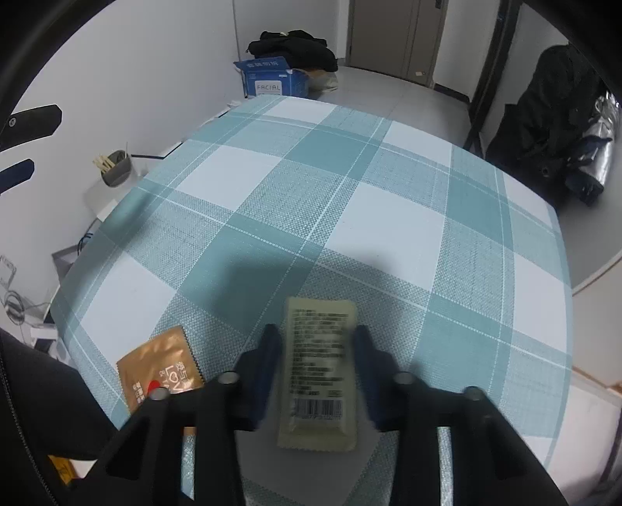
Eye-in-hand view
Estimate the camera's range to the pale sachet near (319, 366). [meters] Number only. 0.112
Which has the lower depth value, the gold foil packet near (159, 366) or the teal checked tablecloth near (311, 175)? gold foil packet
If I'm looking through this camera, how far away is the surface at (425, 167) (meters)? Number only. 0.195
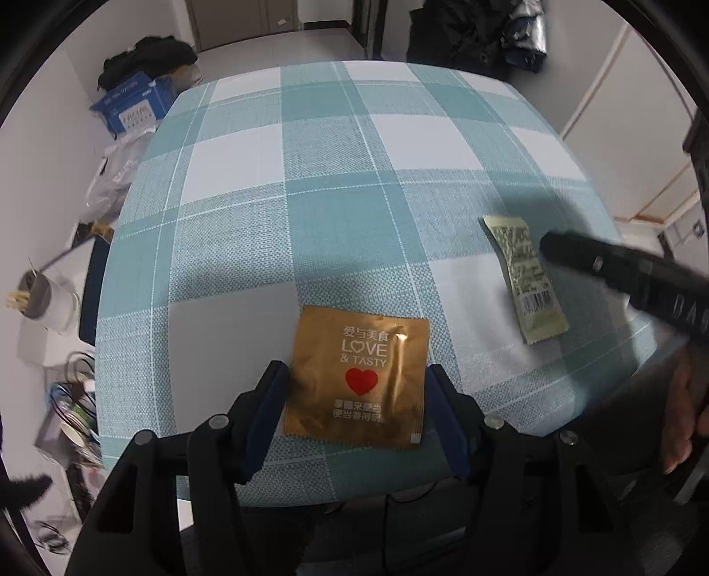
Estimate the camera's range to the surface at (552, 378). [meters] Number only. 0.125
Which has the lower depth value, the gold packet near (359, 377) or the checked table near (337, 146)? gold packet
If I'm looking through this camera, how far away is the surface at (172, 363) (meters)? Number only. 0.117
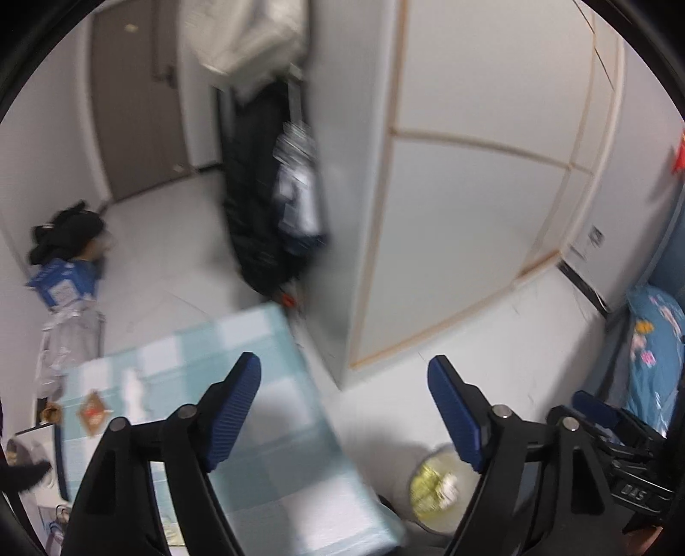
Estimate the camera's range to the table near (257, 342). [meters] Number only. 0.353
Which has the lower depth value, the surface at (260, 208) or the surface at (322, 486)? surface at (322, 486)
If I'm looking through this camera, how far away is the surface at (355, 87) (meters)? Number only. 0.274
